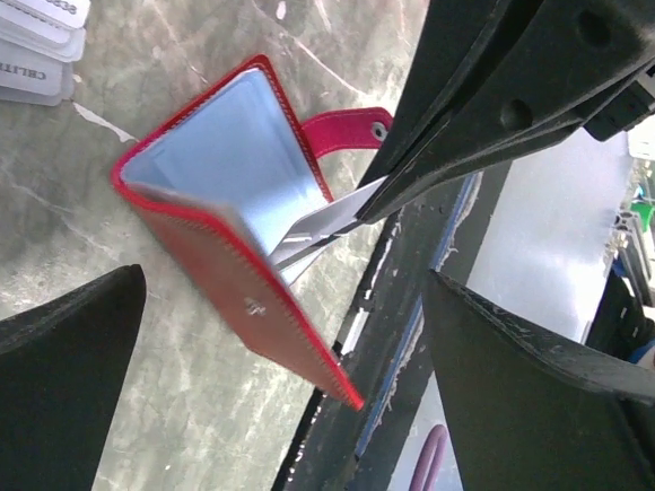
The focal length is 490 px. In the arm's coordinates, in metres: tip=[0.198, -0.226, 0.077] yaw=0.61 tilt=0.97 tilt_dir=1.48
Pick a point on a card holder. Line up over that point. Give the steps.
Card holder: pixel (230, 155)
Where the gripper would land: (174, 241)
Offset right in the picture ≈ 0.031 m
Offset up in the picture ≈ 0.033 m
Picture right, in the arm's axes = (cos(yaw), sin(yaw)) = (cos(0.61), sin(0.61)) = (0.820, 0.573)
Picture up, in the arm's axes = (-sin(yaw), cos(yaw)) = (-0.573, 0.820)
Move = offset right · picture right + offset up · picture up = 0.031 · (0.820, 0.573) + 0.033 · (-0.573, 0.820) = (0.007, 0.045) m
Goal = tip + move = (0.198, -0.226) + (0.007, 0.045) = (0.205, -0.181) m
Length of the move = √(0.007² + 0.045²) = 0.046 m
Lined up already (within 0.02 m)? 0.046 ≥ 0.02, so no
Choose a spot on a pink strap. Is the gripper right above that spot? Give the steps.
Pink strap: pixel (350, 129)
Where the gripper would land: (174, 241)
Offset right in the picture ≈ 0.088 m
Offset up in the picture ≈ 0.045 m
Picture right, in the arm's axes = (cos(yaw), sin(yaw)) = (cos(0.61), sin(0.61)) = (0.820, 0.573)
Picture up, in the arm's axes = (-sin(yaw), cos(yaw)) = (-0.573, 0.820)
Move = offset right · picture right + offset up · picture up = 0.088 · (0.820, 0.573) + 0.045 · (-0.573, 0.820) = (0.046, 0.087) m
Goal = tip + move = (0.198, -0.226) + (0.046, 0.087) = (0.244, -0.139) m
Length of the move = √(0.046² + 0.087²) = 0.098 m
Lined up (within 0.02 m)? 0.098 ≥ 0.02, so no
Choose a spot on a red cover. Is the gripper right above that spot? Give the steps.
Red cover: pixel (287, 335)
Where the gripper would land: (174, 241)
Offset right in the picture ≈ 0.010 m
Offset up in the picture ≈ -0.024 m
Picture right, in the arm's axes = (cos(yaw), sin(yaw)) = (cos(0.61), sin(0.61)) = (0.820, 0.573)
Picture up, in the arm's axes = (-sin(yaw), cos(yaw)) = (-0.573, 0.820)
Move = offset right · picture right + offset up · picture up = 0.010 · (0.820, 0.573) + (-0.024) · (-0.573, 0.820) = (0.022, -0.014) m
Goal = tip + move = (0.198, -0.226) + (0.022, -0.014) = (0.220, -0.240) m
Length of the move = √(0.022² + (-0.014)²) = 0.026 m
Lined up (within 0.02 m)? 0.026 ≥ 0.02, so no
